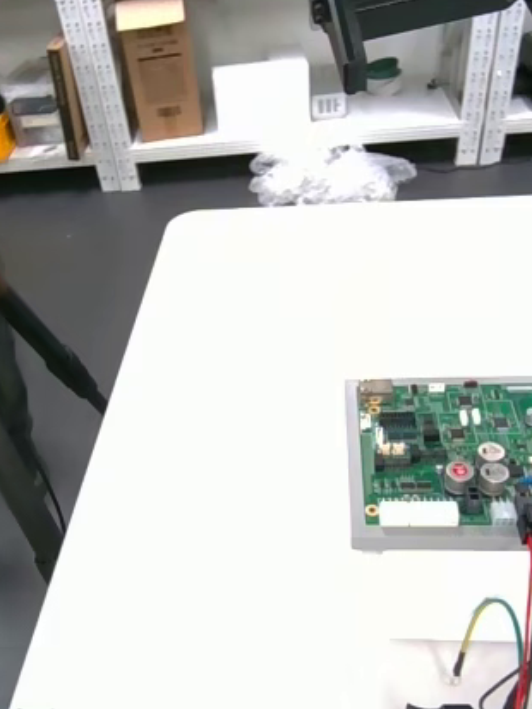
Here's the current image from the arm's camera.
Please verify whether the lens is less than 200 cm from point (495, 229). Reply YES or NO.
YES
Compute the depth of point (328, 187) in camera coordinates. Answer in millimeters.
2585 mm
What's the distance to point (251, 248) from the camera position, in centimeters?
106 cm
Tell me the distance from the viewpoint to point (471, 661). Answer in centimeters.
52 cm
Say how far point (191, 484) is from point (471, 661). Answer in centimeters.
31 cm
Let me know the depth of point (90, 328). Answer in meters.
2.05 m
